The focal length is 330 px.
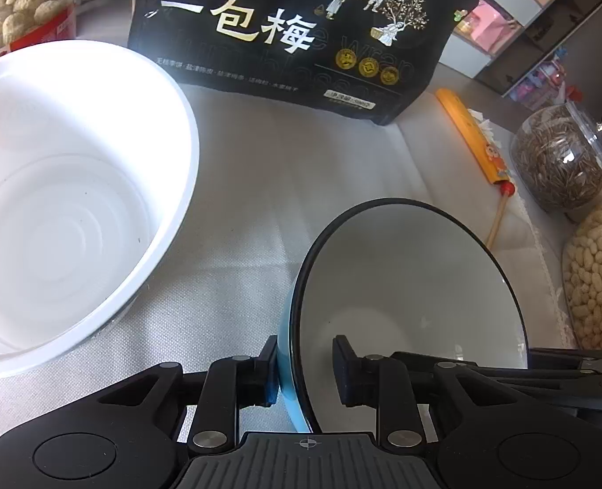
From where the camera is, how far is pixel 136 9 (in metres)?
0.162

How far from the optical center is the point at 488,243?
283 millimetres

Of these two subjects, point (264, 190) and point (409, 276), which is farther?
point (264, 190)

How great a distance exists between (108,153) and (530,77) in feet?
9.374

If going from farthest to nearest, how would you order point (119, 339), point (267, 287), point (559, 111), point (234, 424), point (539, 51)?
point (539, 51) → point (559, 111) → point (267, 287) → point (119, 339) → point (234, 424)

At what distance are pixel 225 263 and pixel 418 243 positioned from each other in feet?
0.353

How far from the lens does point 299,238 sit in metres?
0.206

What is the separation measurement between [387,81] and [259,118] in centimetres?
10.9

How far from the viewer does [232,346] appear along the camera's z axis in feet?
0.527

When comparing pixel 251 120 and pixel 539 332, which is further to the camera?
pixel 539 332

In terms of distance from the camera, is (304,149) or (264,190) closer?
(264,190)

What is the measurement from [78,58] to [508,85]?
8.788ft

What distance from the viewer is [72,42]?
0.348 feet

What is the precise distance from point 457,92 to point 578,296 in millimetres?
1634

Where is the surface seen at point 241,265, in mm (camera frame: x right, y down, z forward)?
(-33, 12, 182)

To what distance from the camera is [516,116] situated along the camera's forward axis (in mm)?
1921

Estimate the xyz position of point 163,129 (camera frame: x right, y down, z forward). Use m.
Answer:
(-0.056, -0.047, 0.120)

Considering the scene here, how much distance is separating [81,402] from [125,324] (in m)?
0.089

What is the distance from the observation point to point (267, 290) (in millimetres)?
182

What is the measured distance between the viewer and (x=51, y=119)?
0.126 metres

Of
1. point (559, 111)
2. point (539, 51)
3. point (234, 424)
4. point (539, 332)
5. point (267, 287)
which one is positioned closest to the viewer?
point (234, 424)

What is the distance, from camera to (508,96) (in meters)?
2.043

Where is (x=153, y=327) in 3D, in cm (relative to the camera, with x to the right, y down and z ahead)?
(-7.3, 4.0, 14.9)
